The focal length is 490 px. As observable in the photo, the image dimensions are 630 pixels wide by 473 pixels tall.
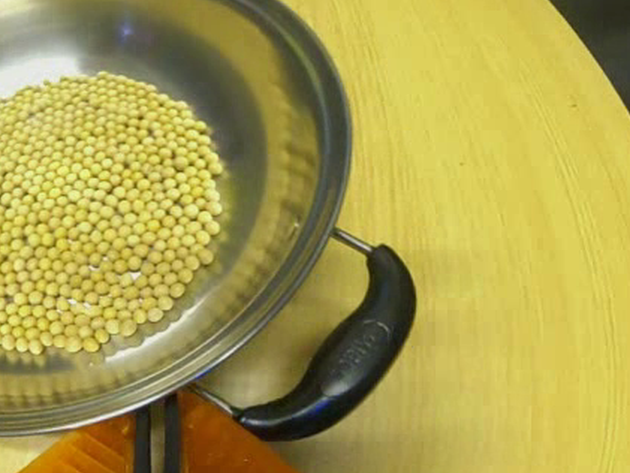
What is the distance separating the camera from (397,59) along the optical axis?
31.8cm

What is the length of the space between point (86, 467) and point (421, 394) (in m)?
0.15

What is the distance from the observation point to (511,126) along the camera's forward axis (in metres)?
0.30

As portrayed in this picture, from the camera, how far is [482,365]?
0.21 meters

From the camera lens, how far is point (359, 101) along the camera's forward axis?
0.29m

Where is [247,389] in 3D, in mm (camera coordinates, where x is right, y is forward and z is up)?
(-24, 189, -72)

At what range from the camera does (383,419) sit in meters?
0.20

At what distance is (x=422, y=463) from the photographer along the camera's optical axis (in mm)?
188

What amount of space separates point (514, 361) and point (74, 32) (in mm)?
300

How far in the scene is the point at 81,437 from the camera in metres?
0.11

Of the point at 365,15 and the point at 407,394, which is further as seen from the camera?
the point at 365,15

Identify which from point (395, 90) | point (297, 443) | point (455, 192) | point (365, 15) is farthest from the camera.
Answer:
point (365, 15)

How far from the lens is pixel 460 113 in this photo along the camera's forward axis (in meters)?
0.30

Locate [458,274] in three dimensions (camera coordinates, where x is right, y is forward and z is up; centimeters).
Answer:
(7.4, 23.7, -2.2)

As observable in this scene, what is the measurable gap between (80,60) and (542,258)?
0.29m

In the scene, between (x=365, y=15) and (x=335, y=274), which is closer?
(x=335, y=274)

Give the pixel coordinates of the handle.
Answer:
(335,355)

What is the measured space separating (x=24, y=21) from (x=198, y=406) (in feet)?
0.78
